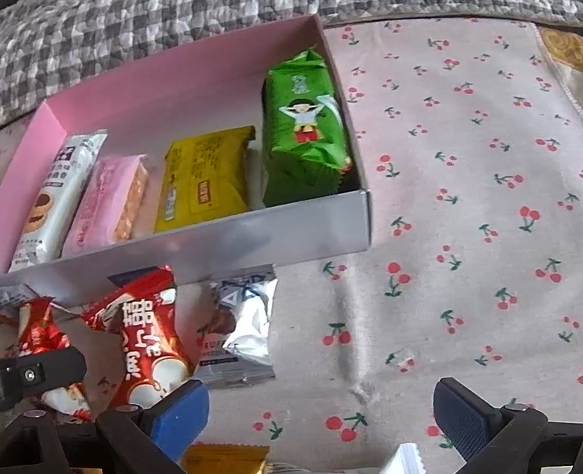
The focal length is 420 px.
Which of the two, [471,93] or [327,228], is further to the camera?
[471,93]

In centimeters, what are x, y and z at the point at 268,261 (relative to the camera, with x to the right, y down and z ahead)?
(-1.2, 1.3, 22.0)

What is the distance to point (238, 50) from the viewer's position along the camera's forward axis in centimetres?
32.0

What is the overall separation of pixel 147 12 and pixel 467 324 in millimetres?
385

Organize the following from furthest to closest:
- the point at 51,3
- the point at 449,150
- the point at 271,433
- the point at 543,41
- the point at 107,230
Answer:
the point at 51,3
the point at 543,41
the point at 449,150
the point at 107,230
the point at 271,433

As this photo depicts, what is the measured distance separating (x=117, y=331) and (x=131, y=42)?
0.955 ft

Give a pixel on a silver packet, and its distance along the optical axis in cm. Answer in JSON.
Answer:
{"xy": [239, 340], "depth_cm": 18.9}

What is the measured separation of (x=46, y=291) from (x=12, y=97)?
30.5 cm

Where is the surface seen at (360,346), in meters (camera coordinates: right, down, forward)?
(0.032, 0.051, 0.191)

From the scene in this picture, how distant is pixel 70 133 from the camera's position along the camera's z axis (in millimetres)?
358

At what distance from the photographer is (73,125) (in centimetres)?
35.2

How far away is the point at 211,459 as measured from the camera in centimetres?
16.2

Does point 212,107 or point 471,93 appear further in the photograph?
point 212,107

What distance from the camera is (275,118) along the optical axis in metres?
0.21

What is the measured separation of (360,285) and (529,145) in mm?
153

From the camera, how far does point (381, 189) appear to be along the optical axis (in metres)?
0.24

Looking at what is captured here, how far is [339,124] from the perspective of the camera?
21.0cm

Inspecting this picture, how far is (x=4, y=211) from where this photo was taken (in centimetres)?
26.2
